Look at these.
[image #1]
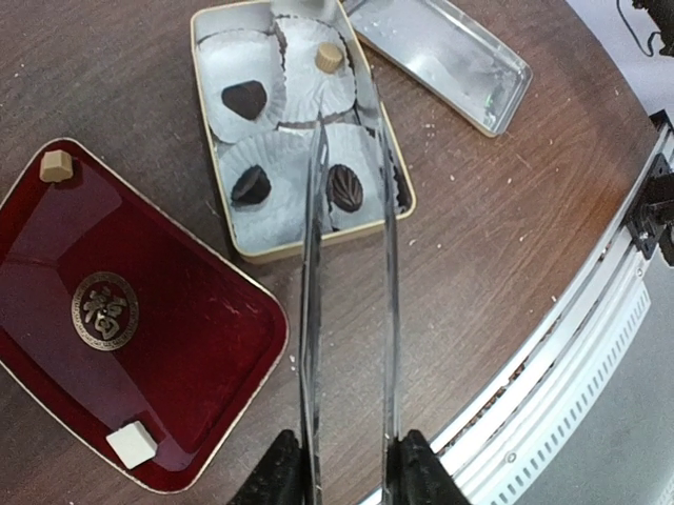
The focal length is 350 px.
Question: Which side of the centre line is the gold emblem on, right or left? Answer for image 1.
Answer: Left

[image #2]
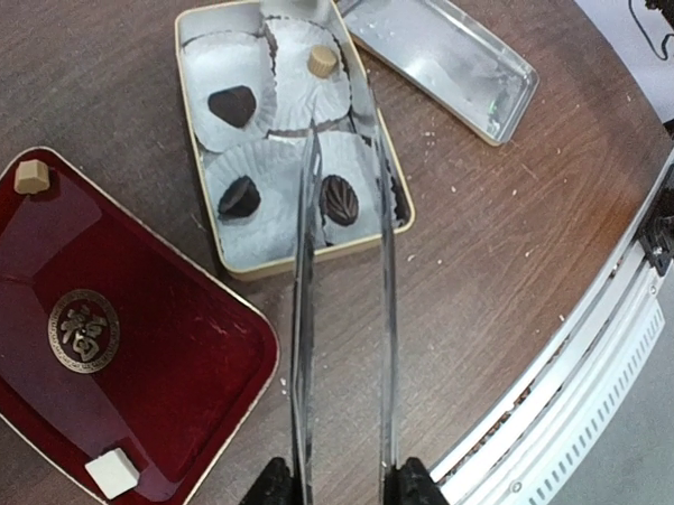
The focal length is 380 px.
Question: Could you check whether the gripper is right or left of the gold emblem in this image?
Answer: Right

